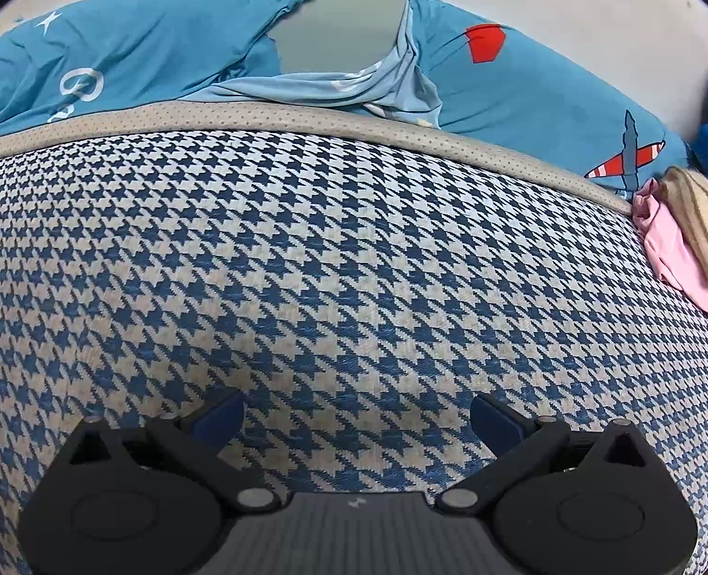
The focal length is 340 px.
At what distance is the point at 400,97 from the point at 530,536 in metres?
0.382

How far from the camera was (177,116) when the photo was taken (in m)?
0.301

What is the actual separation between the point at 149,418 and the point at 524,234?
0.335 meters

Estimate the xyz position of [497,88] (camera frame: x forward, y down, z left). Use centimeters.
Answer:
(34.2, -24.1, -16.9)

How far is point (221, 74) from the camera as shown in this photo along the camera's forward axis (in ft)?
1.000

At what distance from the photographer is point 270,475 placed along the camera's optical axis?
15.4 centimetres

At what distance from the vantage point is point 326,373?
19.4 centimetres

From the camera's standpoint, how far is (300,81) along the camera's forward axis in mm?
314

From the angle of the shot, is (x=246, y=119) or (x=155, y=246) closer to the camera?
(x=155, y=246)

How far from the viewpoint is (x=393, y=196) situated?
11.42 inches

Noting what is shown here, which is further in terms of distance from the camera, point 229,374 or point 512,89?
point 512,89

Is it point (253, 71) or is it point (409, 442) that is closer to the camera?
point (409, 442)

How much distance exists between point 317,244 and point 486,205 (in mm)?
176

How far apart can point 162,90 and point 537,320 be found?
17.20 inches

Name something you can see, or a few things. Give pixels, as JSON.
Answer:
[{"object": "loose pink garment", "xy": [671, 251]}]

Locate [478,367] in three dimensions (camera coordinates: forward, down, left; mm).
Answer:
(214, 52, -82)

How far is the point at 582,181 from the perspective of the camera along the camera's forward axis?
0.395m

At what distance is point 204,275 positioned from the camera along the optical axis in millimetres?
214
